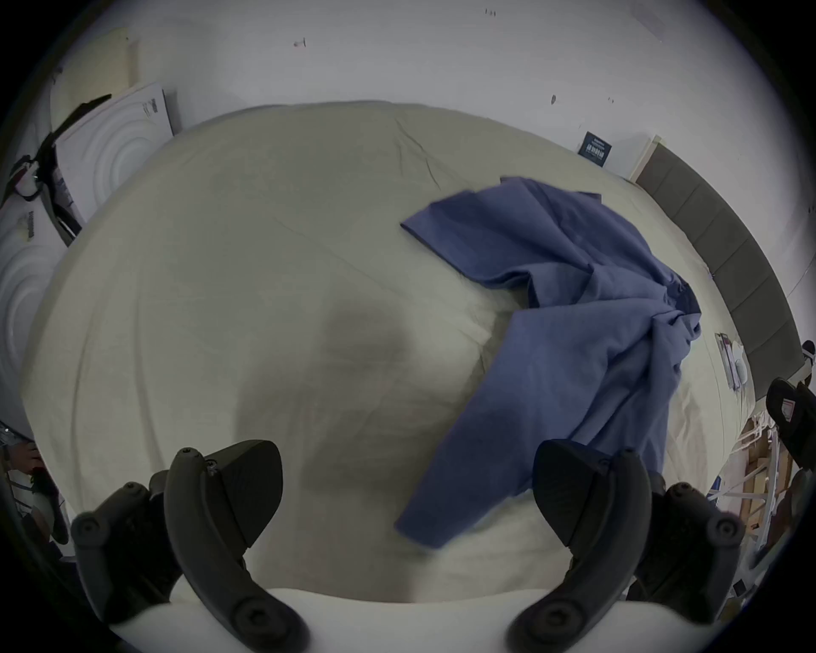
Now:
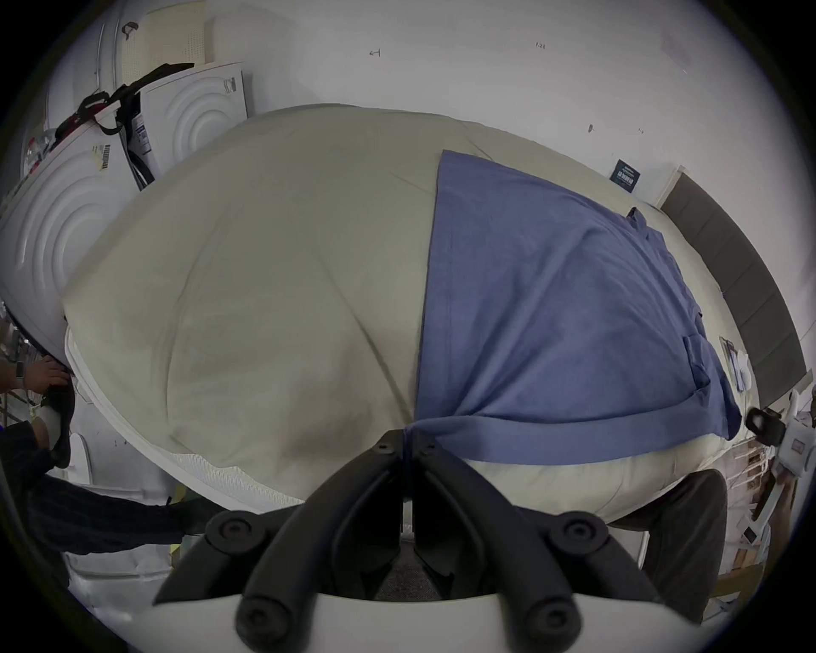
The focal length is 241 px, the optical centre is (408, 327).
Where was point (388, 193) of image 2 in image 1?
[231, 241]
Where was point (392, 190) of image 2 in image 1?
[238, 234]
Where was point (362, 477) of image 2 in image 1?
on the gripper
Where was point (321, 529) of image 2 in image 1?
on the gripper
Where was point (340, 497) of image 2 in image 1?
on the gripper
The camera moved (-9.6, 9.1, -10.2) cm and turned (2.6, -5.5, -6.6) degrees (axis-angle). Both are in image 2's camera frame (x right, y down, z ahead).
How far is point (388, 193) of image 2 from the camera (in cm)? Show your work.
Match in image 1: (231, 241)
Lens distortion: too large to triangulate
Depth ≈ 27.4 cm
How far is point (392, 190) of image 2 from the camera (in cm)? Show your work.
Match in image 1: (238, 234)
Lens distortion: too large to triangulate
Depth ≈ 27.8 cm
